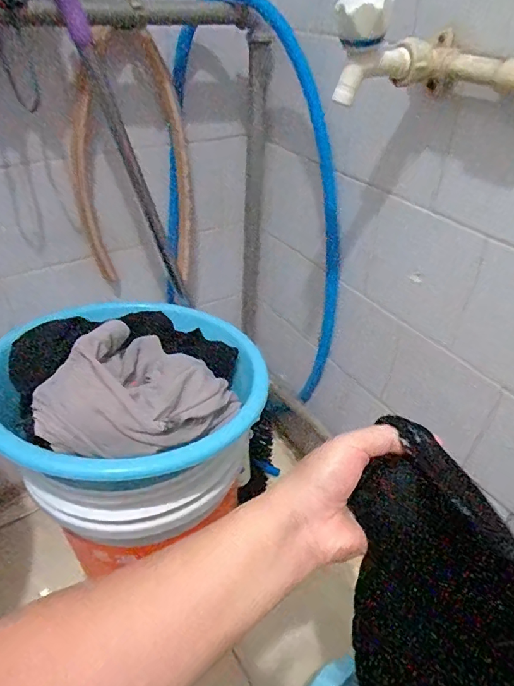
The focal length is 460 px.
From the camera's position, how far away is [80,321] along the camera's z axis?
2.007 feet

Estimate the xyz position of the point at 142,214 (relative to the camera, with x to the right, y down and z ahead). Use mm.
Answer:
(-187, -210, 757)

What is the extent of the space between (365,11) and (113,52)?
357mm

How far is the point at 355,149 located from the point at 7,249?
21.39 inches

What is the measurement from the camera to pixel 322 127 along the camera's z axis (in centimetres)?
59.5

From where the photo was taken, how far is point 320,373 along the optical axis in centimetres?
82.9

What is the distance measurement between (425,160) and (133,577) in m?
0.488

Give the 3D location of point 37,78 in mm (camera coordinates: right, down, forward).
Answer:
(-261, -315, 552)

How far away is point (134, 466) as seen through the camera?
0.456 meters

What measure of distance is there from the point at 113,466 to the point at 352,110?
0.480 m

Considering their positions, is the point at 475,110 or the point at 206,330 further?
the point at 206,330

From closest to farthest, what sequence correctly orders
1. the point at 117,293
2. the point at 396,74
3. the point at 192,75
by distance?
the point at 396,74, the point at 192,75, the point at 117,293

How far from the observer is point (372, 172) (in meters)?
0.580

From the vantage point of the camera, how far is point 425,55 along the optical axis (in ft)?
1.408

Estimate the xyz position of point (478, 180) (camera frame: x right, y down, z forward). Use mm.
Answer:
(223, -163, 466)

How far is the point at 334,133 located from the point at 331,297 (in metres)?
0.240

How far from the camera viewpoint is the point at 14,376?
585 mm

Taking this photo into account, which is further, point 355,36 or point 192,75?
point 192,75

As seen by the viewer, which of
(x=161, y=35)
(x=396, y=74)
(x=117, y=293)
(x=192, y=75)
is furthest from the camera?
(x=117, y=293)

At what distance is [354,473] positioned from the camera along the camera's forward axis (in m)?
0.307

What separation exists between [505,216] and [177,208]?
0.493 meters

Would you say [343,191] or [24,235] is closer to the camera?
[343,191]

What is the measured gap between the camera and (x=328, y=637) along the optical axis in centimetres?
72.0
